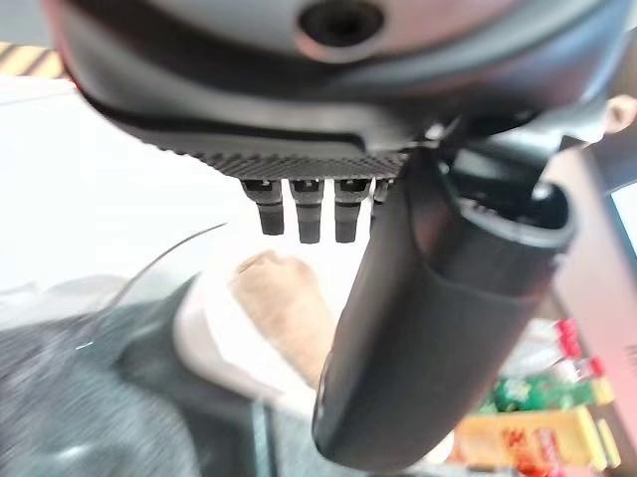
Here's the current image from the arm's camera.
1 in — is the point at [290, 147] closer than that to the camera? no
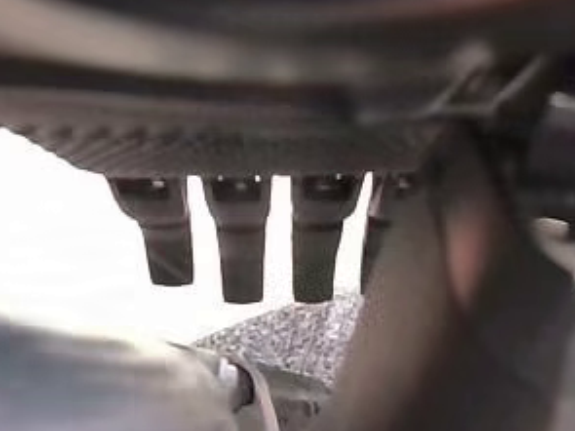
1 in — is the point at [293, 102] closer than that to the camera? no
